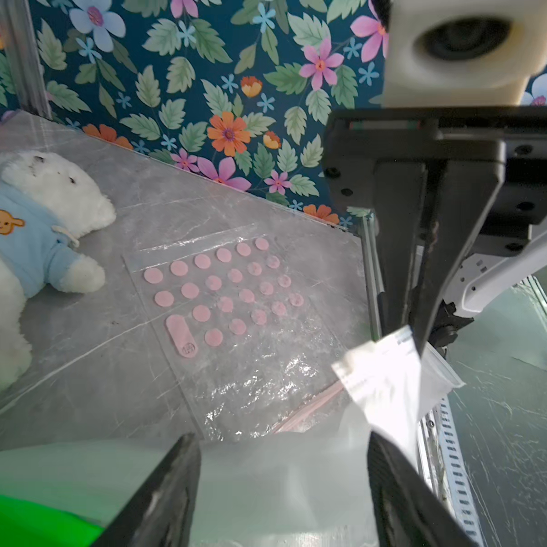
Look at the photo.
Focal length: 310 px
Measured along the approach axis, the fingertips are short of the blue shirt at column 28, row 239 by 27 cm.
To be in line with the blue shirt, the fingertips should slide 30 cm left.
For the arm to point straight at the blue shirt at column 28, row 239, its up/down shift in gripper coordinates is 4 cm down.
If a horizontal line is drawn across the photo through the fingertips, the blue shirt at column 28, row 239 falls above it.
